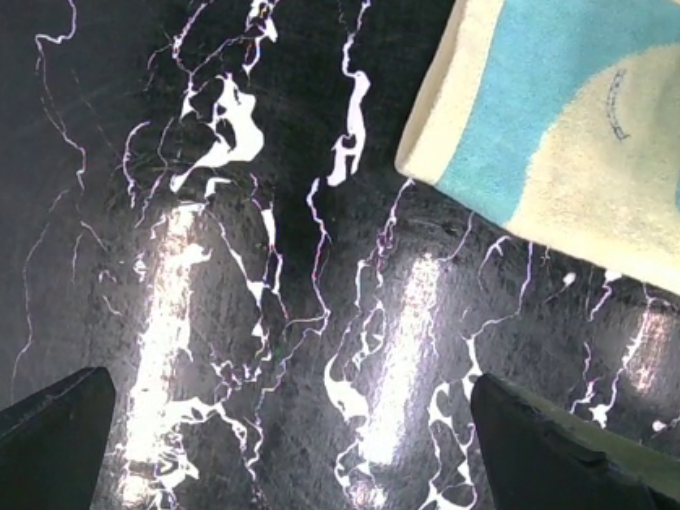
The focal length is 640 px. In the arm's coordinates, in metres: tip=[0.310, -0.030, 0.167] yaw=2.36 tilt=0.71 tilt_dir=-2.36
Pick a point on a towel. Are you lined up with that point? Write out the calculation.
Towel: at (555, 121)
Going straight down, the gripper lands at: (293, 299)
Error right in the image ≈ 0.114 m
Error up in the image ≈ 0.082 m
Image right, in the arm's axes = (cos(yaw), sin(yaw)) = (cos(2.36), sin(2.36)) = (-0.710, 0.704)
Image up, in the arm's axes = (-sin(yaw), cos(yaw)) = (-0.704, -0.710)
Move = error right × image right + error up × image up = 0.114 × (-0.710, 0.704) + 0.082 × (-0.704, -0.710) = (-0.139, 0.022) m
Target = tip + move = (0.310, -0.030) + (-0.139, 0.022) = (0.171, -0.008) m
Distance to move = √((-0.139)² + 0.022²) = 0.141 m
Lined up (within 0.02 m)? 0.141 ≥ 0.02, so no
